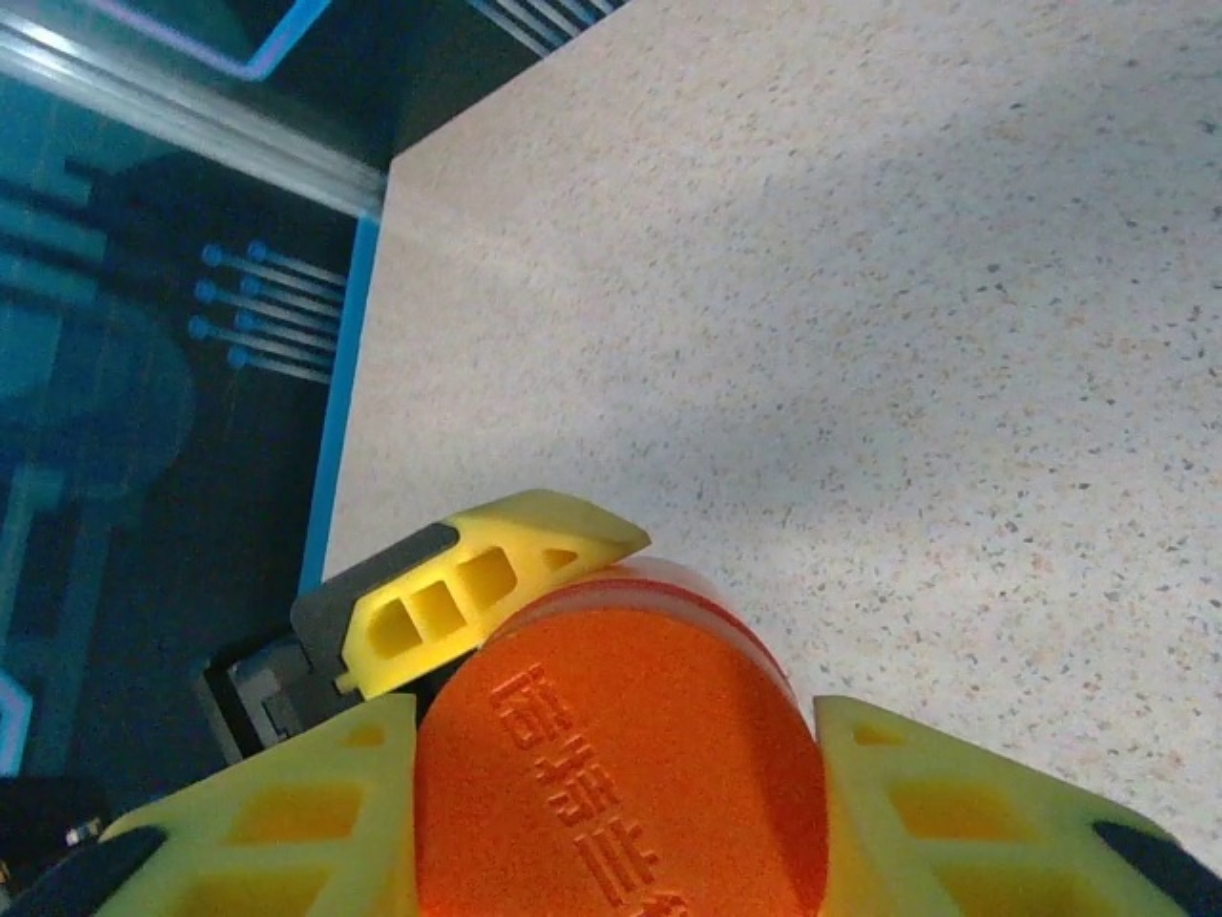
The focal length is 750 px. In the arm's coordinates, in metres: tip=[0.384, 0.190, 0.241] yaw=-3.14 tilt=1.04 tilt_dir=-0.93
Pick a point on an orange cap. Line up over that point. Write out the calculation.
Orange cap: pixel (617, 759)
Spot straight below the gripper: (1113, 712)
Gap right in the picture ≈ 0.012 m (as if seen from straight overhead; perspective puts the point's pixel left of the landing spot)
Gap up in the picture ≈ 0.000 m
Picture right, in the arm's axes = (cos(yaw), sin(yaw)) = (cos(-3.14), sin(-3.14)) = (-1.000, -0.002)
Picture up, in the arm's axes = (-sin(yaw), cos(yaw)) = (0.002, -1.000)
Move = gap right × picture right + gap up × picture up = 0.012 × (-1.000, -0.002) + 0.000 × (0.002, -1.000) = (-0.012, 0.000) m
New position = tip + move = (0.384, 0.190) + (-0.012, 0.000) = (0.372, 0.190) m
Distance to move = √((-0.012)² + 0.000²) = 0.012 m
Lined up before moving (within 0.02 m)? 0.012 < 0.02, so yes
